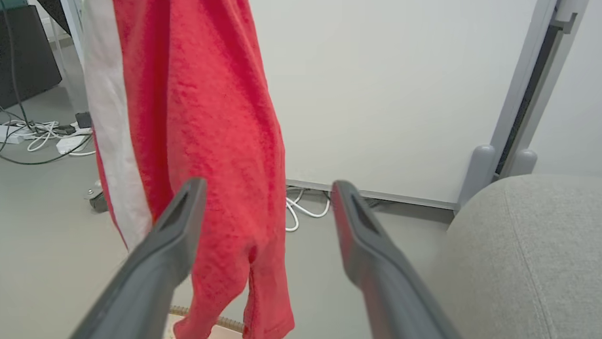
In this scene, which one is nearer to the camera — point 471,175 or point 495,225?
point 495,225

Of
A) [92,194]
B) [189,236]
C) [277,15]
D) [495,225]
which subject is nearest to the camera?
[189,236]

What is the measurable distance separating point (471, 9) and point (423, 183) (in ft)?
1.234

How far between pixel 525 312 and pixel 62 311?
77.4 centimetres

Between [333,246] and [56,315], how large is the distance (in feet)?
2.014

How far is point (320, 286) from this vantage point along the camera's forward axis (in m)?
0.684

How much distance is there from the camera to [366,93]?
2.302ft

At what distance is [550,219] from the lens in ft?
1.140

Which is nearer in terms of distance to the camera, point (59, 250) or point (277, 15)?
point (277, 15)

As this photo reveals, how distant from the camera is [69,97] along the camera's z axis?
5.492 ft

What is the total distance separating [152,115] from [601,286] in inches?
14.14

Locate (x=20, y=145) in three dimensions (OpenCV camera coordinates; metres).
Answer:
(-1.135, -0.097, 1.178)

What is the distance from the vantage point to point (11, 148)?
116.0 centimetres

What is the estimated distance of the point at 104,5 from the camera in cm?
13.9

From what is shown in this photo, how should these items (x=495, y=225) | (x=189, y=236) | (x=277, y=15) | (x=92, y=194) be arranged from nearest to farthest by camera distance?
(x=189, y=236), (x=495, y=225), (x=277, y=15), (x=92, y=194)

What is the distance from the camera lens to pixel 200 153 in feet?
0.492

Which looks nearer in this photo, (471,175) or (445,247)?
(445,247)

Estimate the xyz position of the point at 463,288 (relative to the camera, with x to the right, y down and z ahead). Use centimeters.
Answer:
(18.3, 13.5, 37.5)

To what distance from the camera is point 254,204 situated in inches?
6.60

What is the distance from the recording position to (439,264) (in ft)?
1.617

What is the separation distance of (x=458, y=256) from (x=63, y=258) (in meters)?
0.840

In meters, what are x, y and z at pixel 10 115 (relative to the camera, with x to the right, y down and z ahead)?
(-1.411, -0.266, 1.404)

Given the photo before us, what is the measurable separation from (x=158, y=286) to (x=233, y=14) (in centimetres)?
12.7
